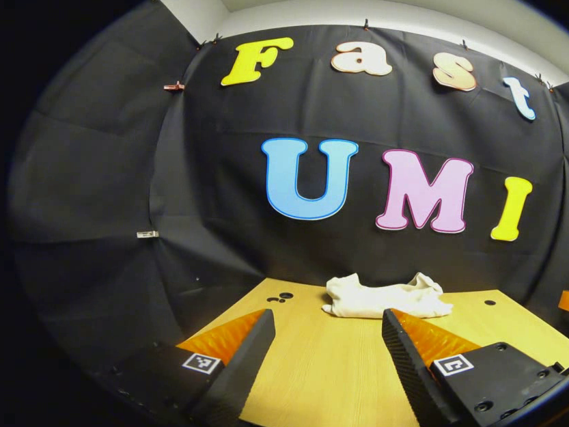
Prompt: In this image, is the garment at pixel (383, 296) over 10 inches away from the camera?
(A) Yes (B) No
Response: A

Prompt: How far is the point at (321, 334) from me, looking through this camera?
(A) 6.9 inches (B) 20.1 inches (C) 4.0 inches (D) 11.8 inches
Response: B

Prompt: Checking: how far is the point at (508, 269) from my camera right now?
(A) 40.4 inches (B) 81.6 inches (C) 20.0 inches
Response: C

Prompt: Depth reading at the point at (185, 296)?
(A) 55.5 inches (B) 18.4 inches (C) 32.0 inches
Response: C

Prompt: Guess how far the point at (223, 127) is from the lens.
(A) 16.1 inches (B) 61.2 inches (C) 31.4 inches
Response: C

